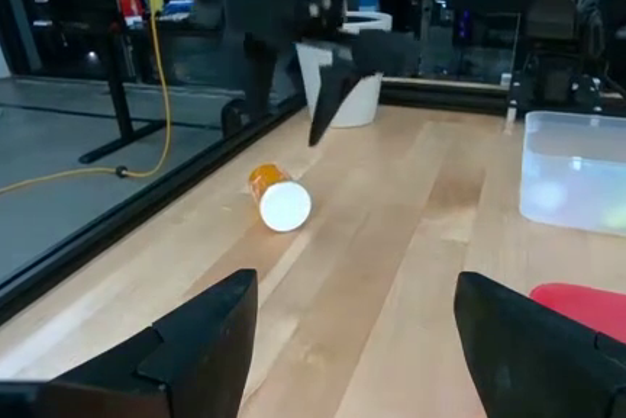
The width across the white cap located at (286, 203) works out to 4 centimetres.
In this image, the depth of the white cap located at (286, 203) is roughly 41 centimetres.
